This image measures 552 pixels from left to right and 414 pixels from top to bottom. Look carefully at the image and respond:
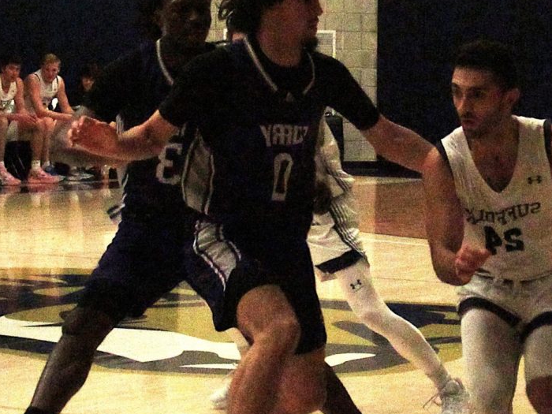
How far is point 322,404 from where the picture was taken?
5.02m

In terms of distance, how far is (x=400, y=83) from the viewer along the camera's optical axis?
20.7 meters

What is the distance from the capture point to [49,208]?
589 inches

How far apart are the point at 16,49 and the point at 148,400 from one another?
12322 mm

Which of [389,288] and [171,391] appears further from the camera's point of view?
[389,288]

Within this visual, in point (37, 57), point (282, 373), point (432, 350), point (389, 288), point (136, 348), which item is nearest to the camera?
point (282, 373)

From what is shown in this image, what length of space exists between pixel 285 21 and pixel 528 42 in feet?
49.9

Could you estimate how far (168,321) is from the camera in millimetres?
8671

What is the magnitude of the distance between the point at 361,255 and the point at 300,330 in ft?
5.83

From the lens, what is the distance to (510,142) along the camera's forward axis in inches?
187

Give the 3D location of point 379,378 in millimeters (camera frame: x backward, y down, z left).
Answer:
(-7192, 728, -441)

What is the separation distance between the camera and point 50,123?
57.6 ft

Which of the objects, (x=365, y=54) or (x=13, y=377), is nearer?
(x=13, y=377)

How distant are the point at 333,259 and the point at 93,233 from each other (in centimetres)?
665

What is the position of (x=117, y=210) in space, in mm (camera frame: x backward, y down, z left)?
(-5532, 10, 513)

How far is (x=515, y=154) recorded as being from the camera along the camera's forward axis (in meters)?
4.75

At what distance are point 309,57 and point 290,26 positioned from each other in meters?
0.15

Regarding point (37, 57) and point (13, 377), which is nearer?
point (13, 377)

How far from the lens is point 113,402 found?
6565 millimetres

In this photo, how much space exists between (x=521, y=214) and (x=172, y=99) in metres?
1.03

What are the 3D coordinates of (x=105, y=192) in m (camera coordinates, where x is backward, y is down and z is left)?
(-16.67, -0.14, 1.67)

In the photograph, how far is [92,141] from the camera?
4772 mm

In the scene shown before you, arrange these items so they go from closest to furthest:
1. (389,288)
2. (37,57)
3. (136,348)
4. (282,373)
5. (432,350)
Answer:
(282,373) < (432,350) < (136,348) < (389,288) < (37,57)
